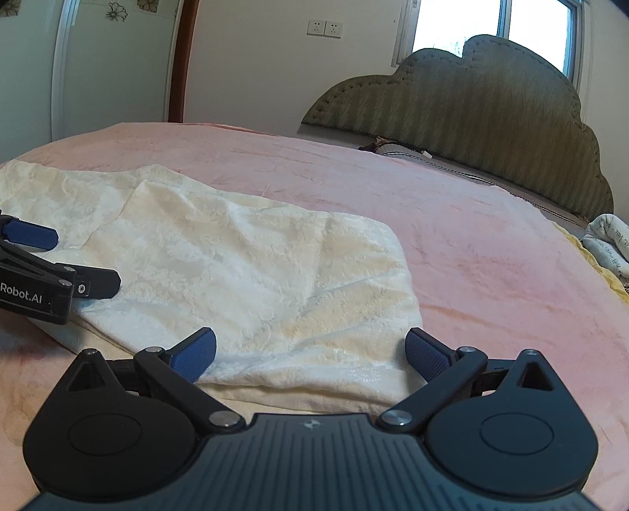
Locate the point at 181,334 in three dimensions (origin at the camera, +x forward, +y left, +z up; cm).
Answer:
(15.4, 7.5, -4.0)

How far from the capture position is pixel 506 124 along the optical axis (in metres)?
1.144

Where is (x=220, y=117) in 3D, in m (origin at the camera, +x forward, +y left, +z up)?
(1.443, 0.510, 0.822)

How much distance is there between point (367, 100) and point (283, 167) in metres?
1.053

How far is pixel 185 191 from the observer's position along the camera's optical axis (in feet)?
0.836

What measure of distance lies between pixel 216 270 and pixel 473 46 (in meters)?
1.605

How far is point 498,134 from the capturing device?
1183 mm

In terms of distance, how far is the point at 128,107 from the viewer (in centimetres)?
105.0

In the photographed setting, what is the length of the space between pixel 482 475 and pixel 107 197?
1.195ft

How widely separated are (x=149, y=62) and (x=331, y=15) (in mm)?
950

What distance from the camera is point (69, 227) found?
0.697 feet

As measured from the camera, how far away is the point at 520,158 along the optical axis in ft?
3.970

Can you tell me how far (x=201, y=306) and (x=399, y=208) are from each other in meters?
0.303

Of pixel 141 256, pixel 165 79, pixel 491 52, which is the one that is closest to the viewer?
pixel 141 256

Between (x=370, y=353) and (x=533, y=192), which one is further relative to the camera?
(x=533, y=192)

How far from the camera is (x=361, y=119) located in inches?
51.33

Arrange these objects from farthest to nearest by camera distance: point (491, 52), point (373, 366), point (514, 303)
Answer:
point (491, 52), point (514, 303), point (373, 366)

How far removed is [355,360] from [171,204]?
8.26 inches

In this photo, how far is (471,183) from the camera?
0.667 meters

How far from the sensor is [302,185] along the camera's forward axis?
0.413 meters

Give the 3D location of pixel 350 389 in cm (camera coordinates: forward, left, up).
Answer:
(12.3, -1.7, -5.6)

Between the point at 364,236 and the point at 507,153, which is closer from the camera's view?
the point at 364,236

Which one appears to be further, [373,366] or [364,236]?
[364,236]
